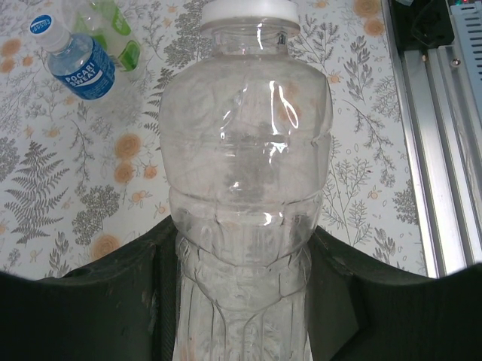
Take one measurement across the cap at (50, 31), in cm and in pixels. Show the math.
Real size: about 3.1 cm
Edges: (38, 44), (59, 23)
Size in the image = sqrt((59 - 38)^2 + (44 - 23)^2) = 30 px
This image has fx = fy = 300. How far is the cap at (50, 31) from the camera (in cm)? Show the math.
Depth = focal length * real size / size in the image = 300 * 3.1 / 30 = 31.0 cm
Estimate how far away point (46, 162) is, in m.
0.434
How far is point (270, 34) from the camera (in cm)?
8.4
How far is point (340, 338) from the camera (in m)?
0.072
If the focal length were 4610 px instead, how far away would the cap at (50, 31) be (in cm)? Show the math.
Depth = focal length * real size / size in the image = 4610 * 3.1 / 30 = 476.4 cm
